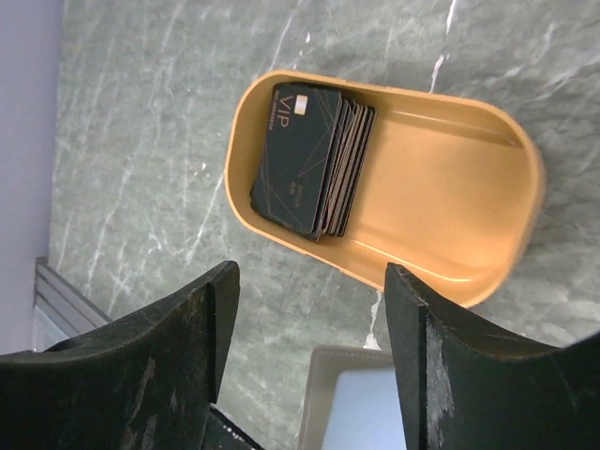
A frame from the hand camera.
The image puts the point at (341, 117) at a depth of 23.5 cm.
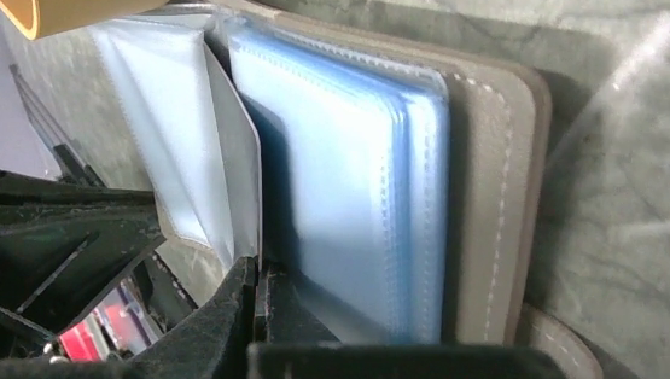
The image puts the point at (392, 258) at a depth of 9.7 cm.
